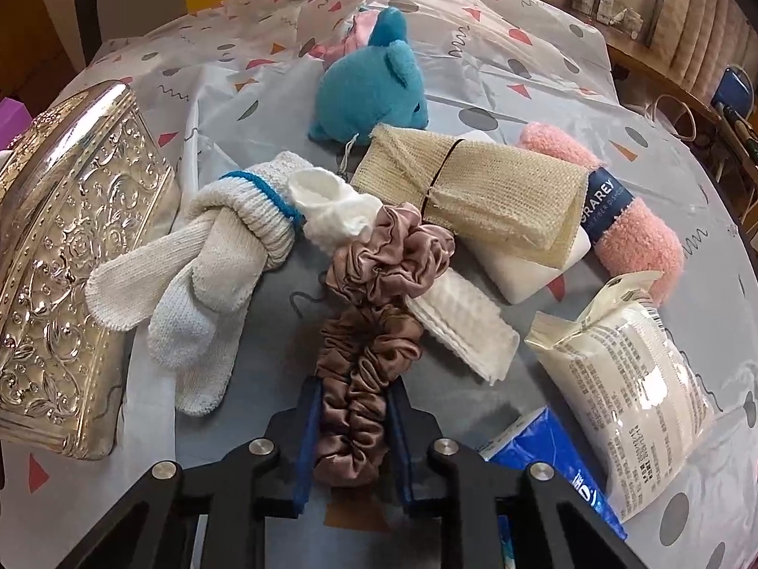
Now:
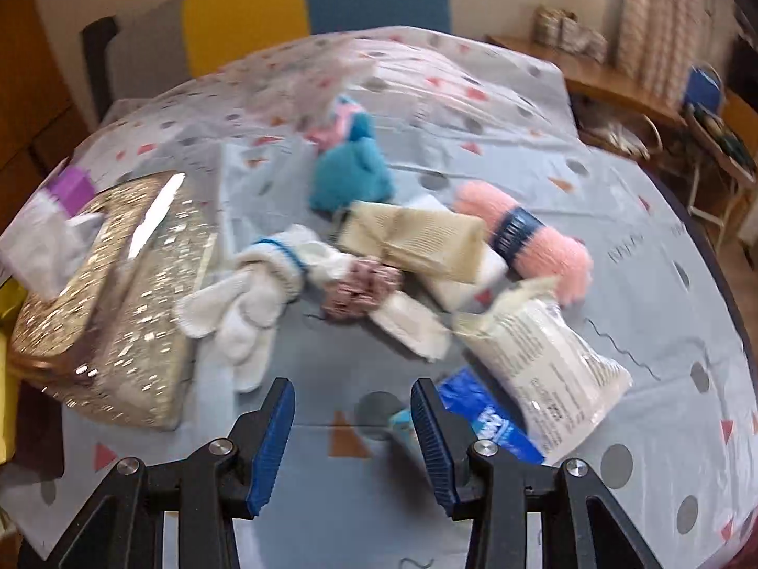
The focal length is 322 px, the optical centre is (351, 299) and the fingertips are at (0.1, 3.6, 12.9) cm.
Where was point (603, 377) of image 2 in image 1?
[697, 420]
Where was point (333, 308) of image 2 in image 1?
[344, 288]
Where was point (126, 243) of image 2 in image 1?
[20, 184]
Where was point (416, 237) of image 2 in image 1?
[482, 182]
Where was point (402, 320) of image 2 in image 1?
[455, 315]
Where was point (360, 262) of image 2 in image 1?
[395, 210]
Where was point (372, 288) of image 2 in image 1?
[413, 257]
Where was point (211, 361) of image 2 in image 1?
[146, 365]
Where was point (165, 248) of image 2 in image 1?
[78, 189]
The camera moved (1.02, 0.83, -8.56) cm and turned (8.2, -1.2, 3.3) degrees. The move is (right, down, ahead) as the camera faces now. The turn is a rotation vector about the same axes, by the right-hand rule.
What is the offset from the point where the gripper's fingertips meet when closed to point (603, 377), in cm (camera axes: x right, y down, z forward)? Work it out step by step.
Same point in image 1: (697, 420)
Lens distortion: too large to triangulate
Estimated depth ≈ 14.1 cm
Right of the camera ≈ 14.7 cm
Down from the camera ≈ 4.5 cm
Offset = (right, down, depth) - fingertips = (14.7, 4.5, 14.1) - (0.1, 3.6, 12.9) = (14.6, 0.9, 1.2) cm
Between the fingers? no
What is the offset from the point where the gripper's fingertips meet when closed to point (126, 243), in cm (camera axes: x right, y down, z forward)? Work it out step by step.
Same point in image 1: (20, 184)
Lens distortion: too large to triangulate
Estimated depth ≈ 15.6 cm
Right of the camera ≈ -13.4 cm
Down from the camera ≈ -3.3 cm
Offset = (right, down, depth) - fingertips = (-13.4, -3.3, 15.6) - (0.1, 3.6, 12.9) = (-13.5, -6.9, 2.7) cm
Between the fingers? no
